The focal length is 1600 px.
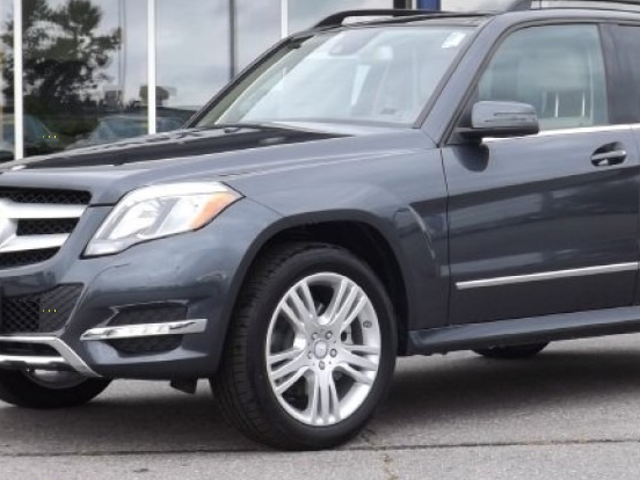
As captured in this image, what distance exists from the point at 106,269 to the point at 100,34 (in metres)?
12.4

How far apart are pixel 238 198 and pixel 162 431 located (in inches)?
47.1

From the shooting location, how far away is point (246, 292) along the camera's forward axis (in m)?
5.72

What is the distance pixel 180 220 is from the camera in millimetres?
5614

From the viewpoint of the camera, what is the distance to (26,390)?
6833 mm

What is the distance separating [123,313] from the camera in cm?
553

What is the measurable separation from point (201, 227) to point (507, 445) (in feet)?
4.76

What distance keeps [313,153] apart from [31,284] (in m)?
1.15

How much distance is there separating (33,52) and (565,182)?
11.8 m

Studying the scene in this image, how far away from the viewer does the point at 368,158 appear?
607cm

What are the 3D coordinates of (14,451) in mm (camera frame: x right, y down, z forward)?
(-1124, 779, 5995)

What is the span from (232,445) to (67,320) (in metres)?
0.88

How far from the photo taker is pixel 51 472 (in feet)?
18.4

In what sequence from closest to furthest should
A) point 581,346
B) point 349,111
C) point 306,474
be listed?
point 306,474 < point 349,111 < point 581,346

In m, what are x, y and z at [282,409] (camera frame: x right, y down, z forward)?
(-0.13, 0.61, 5.75)

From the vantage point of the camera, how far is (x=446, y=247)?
619 cm

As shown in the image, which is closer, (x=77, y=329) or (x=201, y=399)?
(x=77, y=329)

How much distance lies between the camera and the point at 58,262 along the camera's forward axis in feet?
18.4

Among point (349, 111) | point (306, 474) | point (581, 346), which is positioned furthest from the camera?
point (581, 346)

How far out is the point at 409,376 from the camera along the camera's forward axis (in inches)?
313

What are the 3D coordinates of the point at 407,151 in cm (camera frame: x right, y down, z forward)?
(34, -34, 618)

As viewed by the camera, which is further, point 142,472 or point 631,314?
point 631,314

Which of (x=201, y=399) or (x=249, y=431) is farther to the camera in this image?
(x=201, y=399)
